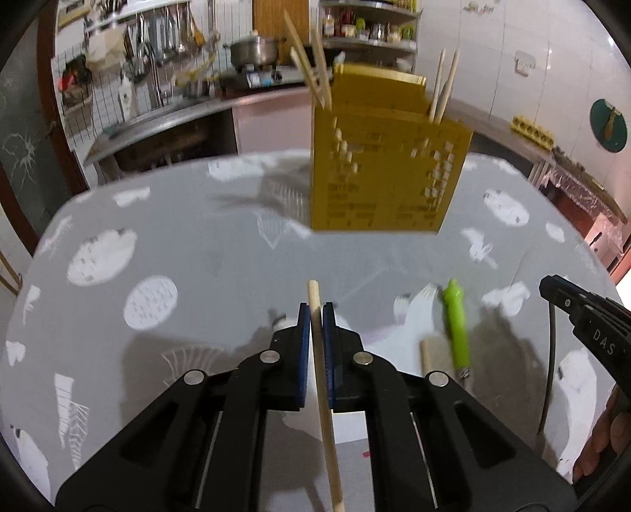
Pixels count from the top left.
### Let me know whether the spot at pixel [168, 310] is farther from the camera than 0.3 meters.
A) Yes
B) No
B)

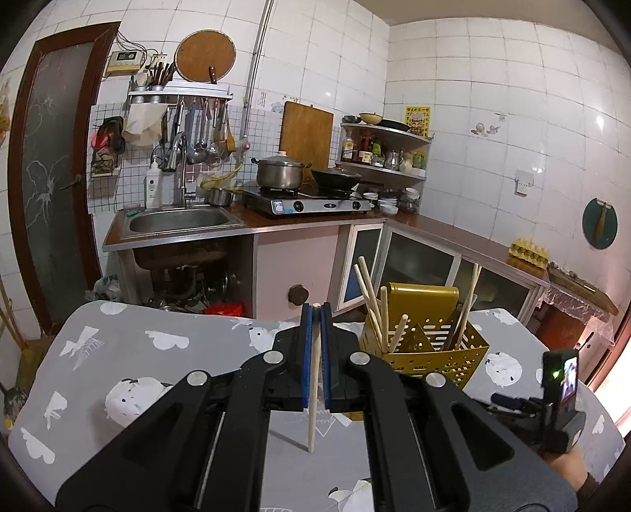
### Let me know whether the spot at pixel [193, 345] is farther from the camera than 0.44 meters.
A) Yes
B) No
B)

